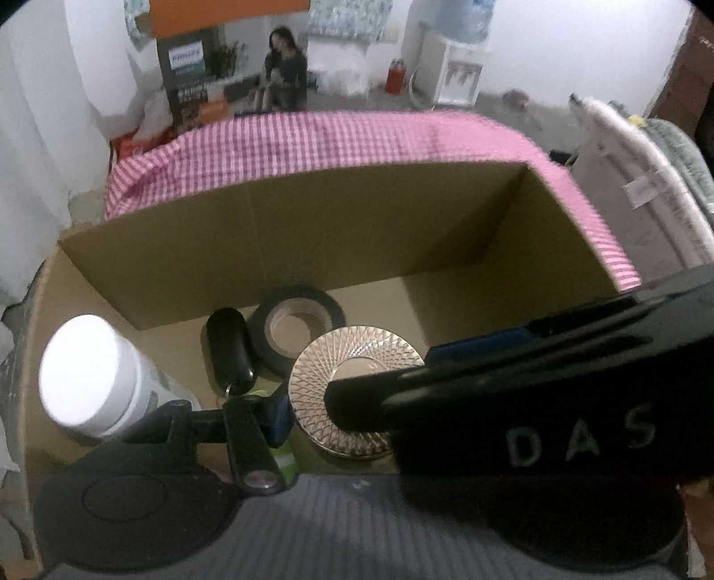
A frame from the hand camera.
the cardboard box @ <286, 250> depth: 21 centimeters
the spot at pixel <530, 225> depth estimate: 21 centimeters
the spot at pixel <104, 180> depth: 96 centimeters
